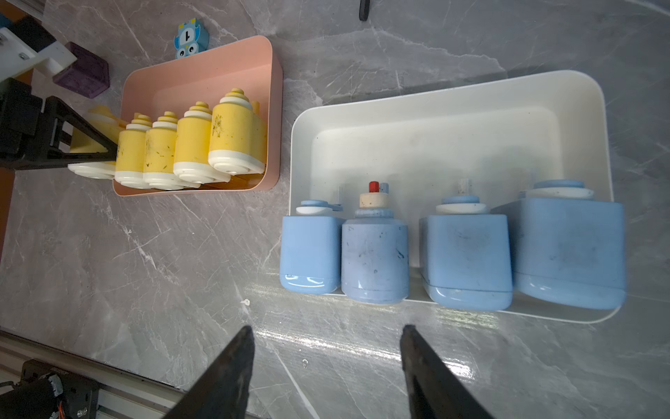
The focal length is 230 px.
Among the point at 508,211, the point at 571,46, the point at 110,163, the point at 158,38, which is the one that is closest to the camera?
the point at 508,211

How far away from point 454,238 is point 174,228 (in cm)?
38.0

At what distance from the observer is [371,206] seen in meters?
0.195

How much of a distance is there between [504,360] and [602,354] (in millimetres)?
73

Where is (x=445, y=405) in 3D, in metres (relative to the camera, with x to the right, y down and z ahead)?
(0.031, 0.049, 0.062)

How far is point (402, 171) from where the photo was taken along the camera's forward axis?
0.860 feet

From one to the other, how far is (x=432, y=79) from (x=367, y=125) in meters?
0.085

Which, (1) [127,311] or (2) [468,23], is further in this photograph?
(1) [127,311]

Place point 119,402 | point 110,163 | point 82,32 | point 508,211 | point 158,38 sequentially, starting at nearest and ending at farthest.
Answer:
point 508,211 < point 110,163 < point 119,402 < point 158,38 < point 82,32

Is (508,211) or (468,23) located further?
(468,23)

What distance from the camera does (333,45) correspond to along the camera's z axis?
31.0cm

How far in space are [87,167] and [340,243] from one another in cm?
31.5

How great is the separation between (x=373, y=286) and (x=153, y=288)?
1.187 feet

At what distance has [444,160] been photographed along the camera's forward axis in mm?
250

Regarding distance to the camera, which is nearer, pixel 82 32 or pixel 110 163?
pixel 110 163

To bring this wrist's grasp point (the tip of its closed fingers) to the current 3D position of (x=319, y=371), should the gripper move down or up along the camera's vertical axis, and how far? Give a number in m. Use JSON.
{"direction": "down", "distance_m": 0.129}

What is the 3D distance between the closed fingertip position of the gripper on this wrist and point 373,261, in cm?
8.7

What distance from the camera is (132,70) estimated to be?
435 mm

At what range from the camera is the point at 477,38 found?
256mm

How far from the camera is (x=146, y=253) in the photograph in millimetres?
374

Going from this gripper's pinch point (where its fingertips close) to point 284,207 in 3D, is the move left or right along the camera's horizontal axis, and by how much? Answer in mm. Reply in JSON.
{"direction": "left", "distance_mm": 57}

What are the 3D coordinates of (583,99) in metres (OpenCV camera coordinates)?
(0.213, -0.081, 0.195)

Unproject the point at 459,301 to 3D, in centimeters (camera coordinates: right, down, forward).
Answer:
(9.2, 6.3, 16.4)

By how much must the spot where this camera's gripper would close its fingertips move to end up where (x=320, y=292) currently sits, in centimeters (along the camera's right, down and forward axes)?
(-0.7, 1.9, 10.5)

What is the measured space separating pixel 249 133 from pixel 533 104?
287mm

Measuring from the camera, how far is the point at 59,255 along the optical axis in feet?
1.458

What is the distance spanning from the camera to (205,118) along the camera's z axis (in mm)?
265
